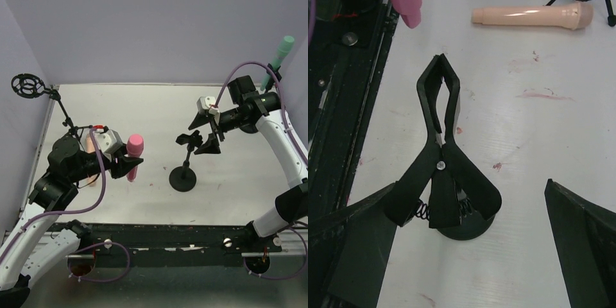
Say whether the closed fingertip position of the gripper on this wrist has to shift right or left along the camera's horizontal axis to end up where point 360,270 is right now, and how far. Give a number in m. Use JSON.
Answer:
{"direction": "left", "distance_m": 0.047}

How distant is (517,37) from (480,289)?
1.524ft

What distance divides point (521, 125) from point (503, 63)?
0.130m

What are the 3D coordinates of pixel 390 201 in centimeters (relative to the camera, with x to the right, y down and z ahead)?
(-3.3, 2.2, 12.0)

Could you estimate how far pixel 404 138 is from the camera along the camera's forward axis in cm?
44.7

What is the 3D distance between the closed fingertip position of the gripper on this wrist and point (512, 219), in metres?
0.279

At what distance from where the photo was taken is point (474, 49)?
1.613 ft

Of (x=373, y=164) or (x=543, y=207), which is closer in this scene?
(x=543, y=207)

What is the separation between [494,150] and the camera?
43.5 centimetres

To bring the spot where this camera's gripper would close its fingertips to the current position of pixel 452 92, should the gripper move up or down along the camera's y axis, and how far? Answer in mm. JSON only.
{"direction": "up", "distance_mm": 48}

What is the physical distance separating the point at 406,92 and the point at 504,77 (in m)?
0.185

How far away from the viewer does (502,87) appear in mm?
468

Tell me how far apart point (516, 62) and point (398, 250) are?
0.395 meters

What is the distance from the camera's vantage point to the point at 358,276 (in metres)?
0.100

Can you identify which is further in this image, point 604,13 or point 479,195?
point 604,13

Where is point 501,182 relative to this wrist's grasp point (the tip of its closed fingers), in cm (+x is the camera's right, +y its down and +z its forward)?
(6.0, 2.7, 27.1)

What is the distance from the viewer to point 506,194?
41.5 centimetres

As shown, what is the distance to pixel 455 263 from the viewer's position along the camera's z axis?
1.277 ft

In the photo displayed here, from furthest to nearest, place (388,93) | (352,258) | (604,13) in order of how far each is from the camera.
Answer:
(604,13), (388,93), (352,258)

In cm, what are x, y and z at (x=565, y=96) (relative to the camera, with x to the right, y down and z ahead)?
(19.4, -10.8, 45.9)

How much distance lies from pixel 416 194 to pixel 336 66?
466mm

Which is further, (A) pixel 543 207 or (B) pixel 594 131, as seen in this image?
(B) pixel 594 131

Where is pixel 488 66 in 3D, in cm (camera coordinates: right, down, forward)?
(5.1, -16.8, 48.1)

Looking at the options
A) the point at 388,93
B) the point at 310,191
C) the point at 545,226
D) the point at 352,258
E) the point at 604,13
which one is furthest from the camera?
the point at 604,13

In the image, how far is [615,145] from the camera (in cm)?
43.0

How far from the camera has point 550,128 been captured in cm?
44.3

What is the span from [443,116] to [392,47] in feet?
0.584
